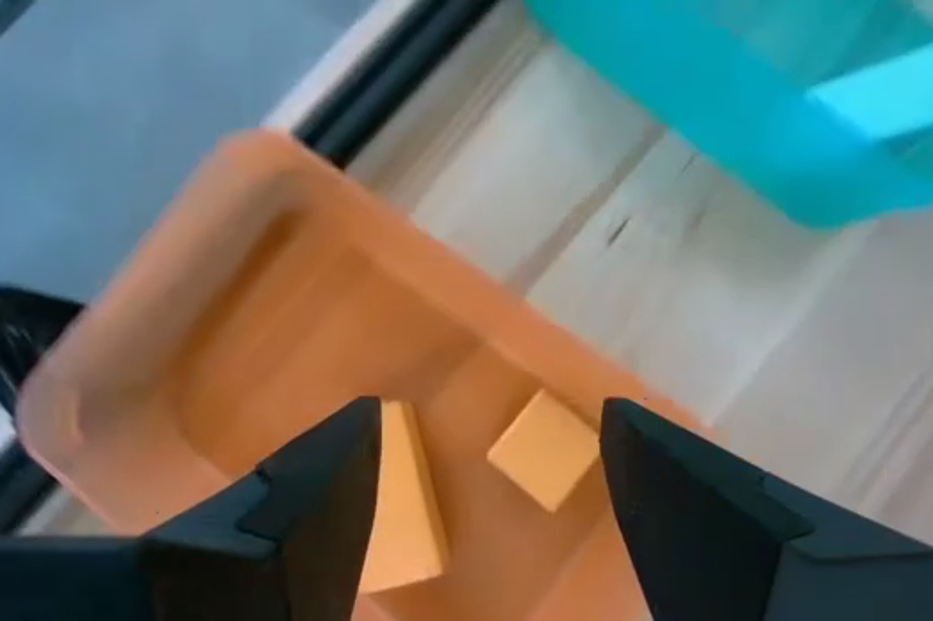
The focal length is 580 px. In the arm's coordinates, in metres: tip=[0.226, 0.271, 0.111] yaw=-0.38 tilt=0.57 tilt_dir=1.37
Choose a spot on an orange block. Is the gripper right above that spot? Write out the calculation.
Orange block: at (544, 452)
Going straight down, the gripper lands at: (509, 436)
Gap right in the image ≈ 0.012 m
Gap up in the image ≈ -0.005 m
Image right, in the arm's axes = (cos(yaw), sin(yaw)) = (cos(-0.38), sin(-0.38)) = (0.929, -0.371)
Image up, in the arm's axes = (-sin(yaw), cos(yaw)) = (0.371, 0.929)
Move = gap right · image right + gap up · image up = 0.012 · (0.929, -0.371) + (-0.005) · (0.371, 0.929) = (0.009, -0.009) m
Goal = tip + move = (0.226, 0.271) + (0.009, -0.009) = (0.235, 0.262) m
Length of the move = √(0.009² + (-0.009)²) = 0.013 m
Lined up (within 0.02 m)? 0.013 < 0.02, so yes
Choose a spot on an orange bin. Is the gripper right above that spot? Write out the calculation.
Orange bin: at (288, 304)
Going straight down, the gripper lands at: (509, 436)
Gap right in the image ≈ -0.091 m
Gap up in the image ≈ 0.056 m
Image right, in the arm's axes = (cos(yaw), sin(yaw)) = (cos(-0.38), sin(-0.38)) = (0.929, -0.371)
Image up, in the arm's axes = (-sin(yaw), cos(yaw)) = (0.371, 0.929)
Move = gap right · image right + gap up · image up = -0.091 · (0.929, -0.371) + 0.056 · (0.371, 0.929) = (-0.064, 0.086) m
Goal = tip + move = (0.226, 0.271) + (-0.064, 0.086) = (0.162, 0.357) m
Length of the move = √((-0.064)² + 0.086²) = 0.107 m
Lined up (within 0.02 m)? 0.107 ≥ 0.02, so no
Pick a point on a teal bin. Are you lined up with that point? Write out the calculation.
Teal bin: at (762, 90)
Going straight down, the gripper lands at: (509, 436)
Gap right in the image ≈ 0.083 m
Gap up in the image ≈ 0.106 m
Image right, in the arm's axes = (cos(yaw), sin(yaw)) = (cos(-0.38), sin(-0.38)) = (0.929, -0.371)
Image up, in the arm's axes = (-sin(yaw), cos(yaw)) = (0.371, 0.929)
Move = gap right · image right + gap up · image up = 0.083 · (0.929, -0.371) + 0.106 · (0.371, 0.929) = (0.116, 0.068) m
Goal = tip + move = (0.226, 0.271) + (0.116, 0.068) = (0.342, 0.339) m
Length of the move = √(0.116² + 0.068²) = 0.134 m
Lined up (within 0.02 m)? 0.134 ≥ 0.02, so no
